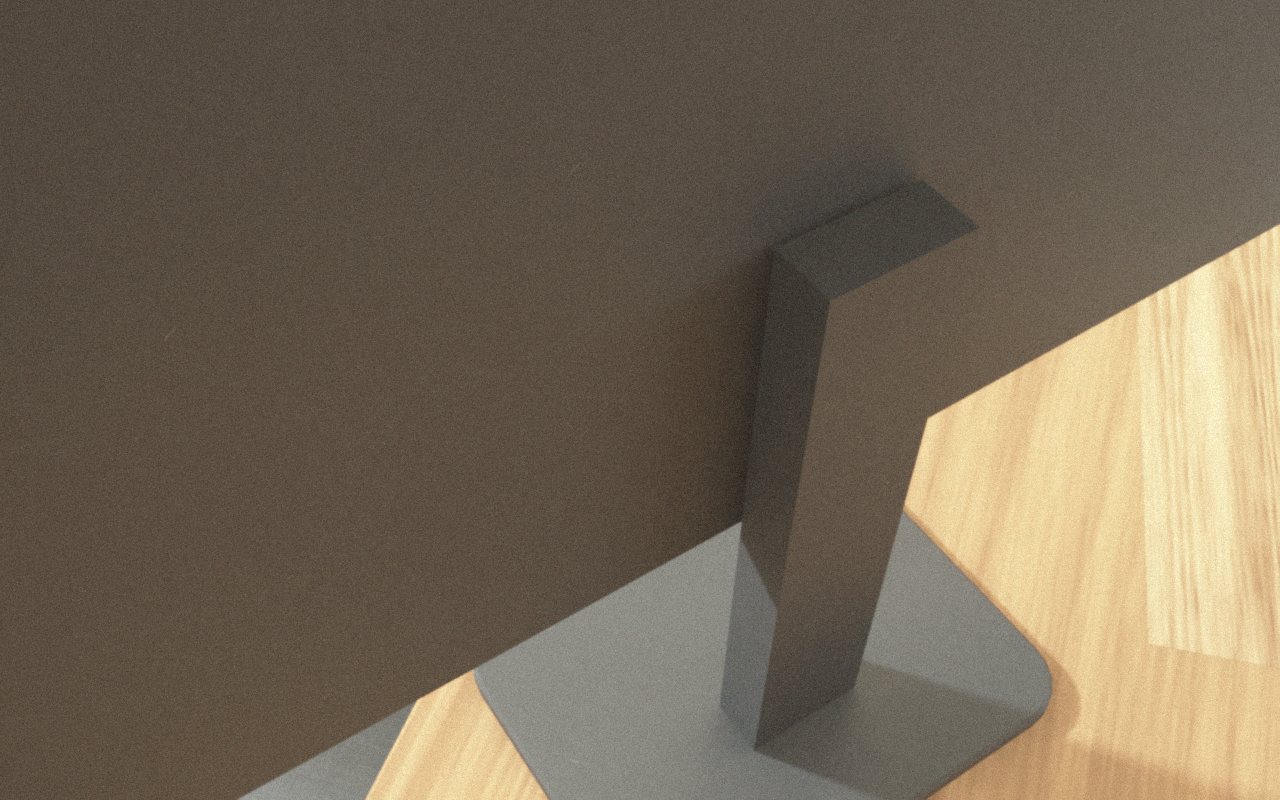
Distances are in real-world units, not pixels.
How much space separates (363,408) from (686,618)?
31.4 cm

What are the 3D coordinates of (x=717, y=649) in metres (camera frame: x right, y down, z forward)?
(0.035, 0.112, 0.602)

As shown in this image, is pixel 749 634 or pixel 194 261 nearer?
pixel 194 261

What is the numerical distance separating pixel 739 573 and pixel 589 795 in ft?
0.418

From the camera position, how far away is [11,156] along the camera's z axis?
233mm

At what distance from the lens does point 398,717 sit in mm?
1281

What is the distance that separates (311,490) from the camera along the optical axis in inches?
13.25

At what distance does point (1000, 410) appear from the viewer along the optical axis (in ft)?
2.327

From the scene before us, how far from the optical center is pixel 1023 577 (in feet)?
2.104

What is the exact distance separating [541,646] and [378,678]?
19.4 centimetres

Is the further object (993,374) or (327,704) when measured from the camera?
(993,374)

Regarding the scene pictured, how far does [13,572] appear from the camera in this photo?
297mm

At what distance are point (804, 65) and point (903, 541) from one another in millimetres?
351

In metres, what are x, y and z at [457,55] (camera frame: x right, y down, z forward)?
(-0.037, -0.070, 0.273)

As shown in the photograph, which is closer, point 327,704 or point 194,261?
point 194,261

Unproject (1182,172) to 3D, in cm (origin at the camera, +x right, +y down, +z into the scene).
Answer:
(20.2, -8.5, 50.1)

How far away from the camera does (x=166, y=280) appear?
10.57 inches

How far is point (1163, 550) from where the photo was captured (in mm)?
652

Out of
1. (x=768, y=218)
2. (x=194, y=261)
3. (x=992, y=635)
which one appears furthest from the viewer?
(x=992, y=635)

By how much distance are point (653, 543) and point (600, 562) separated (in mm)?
22

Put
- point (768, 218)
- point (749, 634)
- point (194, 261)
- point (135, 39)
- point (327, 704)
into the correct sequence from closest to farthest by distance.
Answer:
1. point (135, 39)
2. point (194, 261)
3. point (768, 218)
4. point (327, 704)
5. point (749, 634)

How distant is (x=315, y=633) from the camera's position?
0.378 meters

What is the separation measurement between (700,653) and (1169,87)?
0.304 meters
